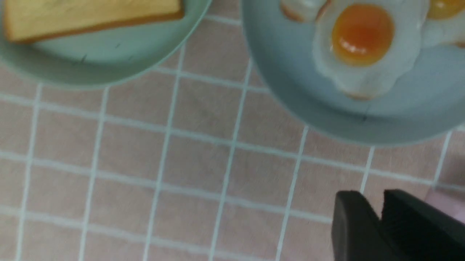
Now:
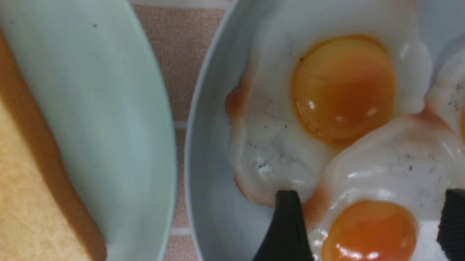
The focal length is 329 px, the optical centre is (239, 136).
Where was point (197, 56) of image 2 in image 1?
out of view
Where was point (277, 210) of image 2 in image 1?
on the gripper
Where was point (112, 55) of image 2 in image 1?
out of view
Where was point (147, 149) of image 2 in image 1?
out of view
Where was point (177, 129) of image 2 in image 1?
out of view
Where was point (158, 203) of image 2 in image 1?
out of view
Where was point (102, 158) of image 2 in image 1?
out of view
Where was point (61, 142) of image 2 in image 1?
out of view
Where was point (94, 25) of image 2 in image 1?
out of view
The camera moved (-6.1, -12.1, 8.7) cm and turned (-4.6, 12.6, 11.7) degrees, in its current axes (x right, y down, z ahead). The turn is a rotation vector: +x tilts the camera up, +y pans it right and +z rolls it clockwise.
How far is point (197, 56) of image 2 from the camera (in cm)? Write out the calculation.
Same point in image 1: out of view, so can't triangulate
Depth ≈ 11.4 cm
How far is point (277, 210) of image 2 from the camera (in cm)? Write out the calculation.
Same point in image 1: it moves with the camera, so can't triangulate
Depth ≈ 9.9 cm
